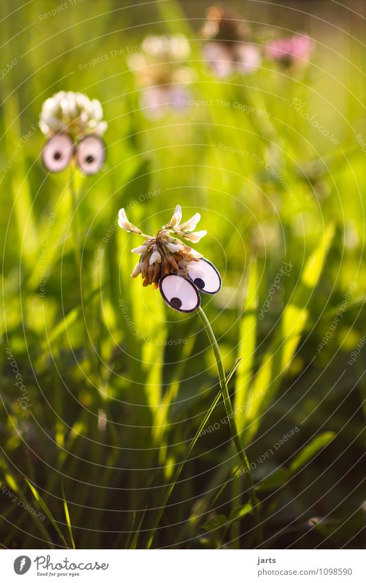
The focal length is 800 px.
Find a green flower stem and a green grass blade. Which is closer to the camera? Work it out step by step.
Green flower stem: pixel (83, 301), depth ≈ 26.6 cm
Green grass blade: pixel (47, 511), depth ≈ 21.6 cm
Compare the depths: 21.6 < 26.6
Closer: green grass blade
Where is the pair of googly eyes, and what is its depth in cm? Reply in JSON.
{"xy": [77, 152], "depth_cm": 25.9}
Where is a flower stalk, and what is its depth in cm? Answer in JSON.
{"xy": [232, 421], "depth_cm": 21.8}
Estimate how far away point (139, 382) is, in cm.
25.7
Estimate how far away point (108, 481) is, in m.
0.249
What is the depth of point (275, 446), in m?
0.268
